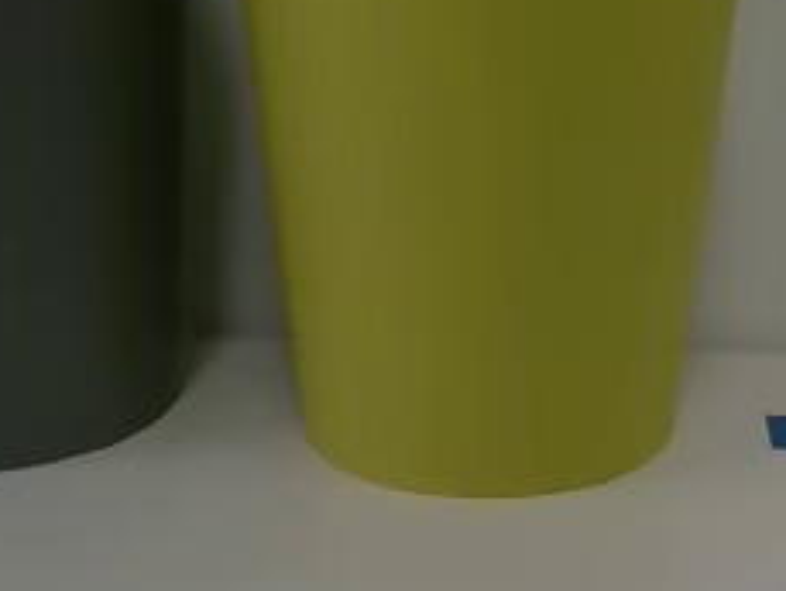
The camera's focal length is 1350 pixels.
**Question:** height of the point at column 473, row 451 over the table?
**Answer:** 20 mm

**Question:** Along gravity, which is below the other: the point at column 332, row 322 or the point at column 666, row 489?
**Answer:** the point at column 666, row 489

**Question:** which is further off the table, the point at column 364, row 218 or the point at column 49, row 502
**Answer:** the point at column 364, row 218

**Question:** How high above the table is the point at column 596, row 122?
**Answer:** 145 mm

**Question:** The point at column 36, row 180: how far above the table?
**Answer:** 115 mm

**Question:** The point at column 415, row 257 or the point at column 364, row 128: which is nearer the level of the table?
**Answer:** the point at column 415, row 257

